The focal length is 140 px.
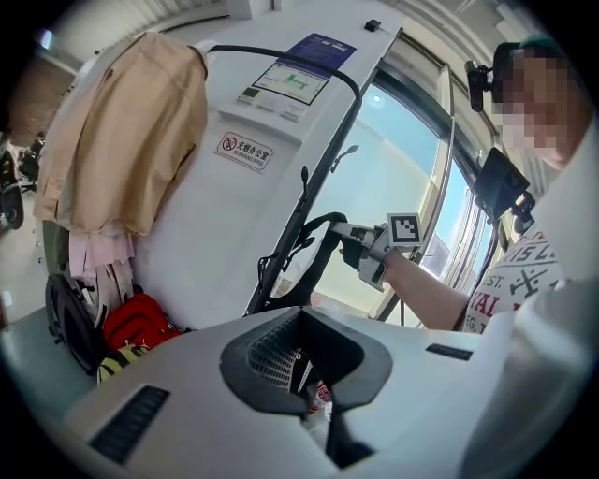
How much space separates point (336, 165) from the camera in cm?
34.9

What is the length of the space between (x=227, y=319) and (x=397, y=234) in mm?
769

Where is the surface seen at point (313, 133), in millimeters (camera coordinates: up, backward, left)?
(439, -501, -59)

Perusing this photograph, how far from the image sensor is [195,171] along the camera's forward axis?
0.516 m

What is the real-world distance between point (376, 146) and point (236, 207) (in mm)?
1038

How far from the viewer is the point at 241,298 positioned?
1.944 ft

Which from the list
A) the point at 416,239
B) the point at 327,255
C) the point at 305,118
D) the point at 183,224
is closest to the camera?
the point at 416,239

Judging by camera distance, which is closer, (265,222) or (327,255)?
(327,255)

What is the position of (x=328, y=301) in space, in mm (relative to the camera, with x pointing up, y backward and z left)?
(-474, -1016, -223)

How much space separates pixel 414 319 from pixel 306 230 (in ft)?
4.751

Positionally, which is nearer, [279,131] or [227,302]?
[279,131]

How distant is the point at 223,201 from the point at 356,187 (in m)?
0.805

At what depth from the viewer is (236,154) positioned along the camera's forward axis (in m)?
0.528

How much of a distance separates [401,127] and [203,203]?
1.514 metres

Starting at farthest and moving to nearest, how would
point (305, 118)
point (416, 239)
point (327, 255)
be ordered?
point (305, 118), point (327, 255), point (416, 239)

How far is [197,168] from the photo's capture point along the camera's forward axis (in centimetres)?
51.5

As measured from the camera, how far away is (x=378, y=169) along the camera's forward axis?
875mm

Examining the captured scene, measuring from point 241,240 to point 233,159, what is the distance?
355mm

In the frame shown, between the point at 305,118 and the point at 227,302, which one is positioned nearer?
the point at 305,118

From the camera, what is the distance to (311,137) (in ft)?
1.657

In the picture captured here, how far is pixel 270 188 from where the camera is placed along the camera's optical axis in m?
0.552

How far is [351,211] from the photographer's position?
0.908 metres

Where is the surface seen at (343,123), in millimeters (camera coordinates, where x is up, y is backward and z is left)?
(355, -348, -134)
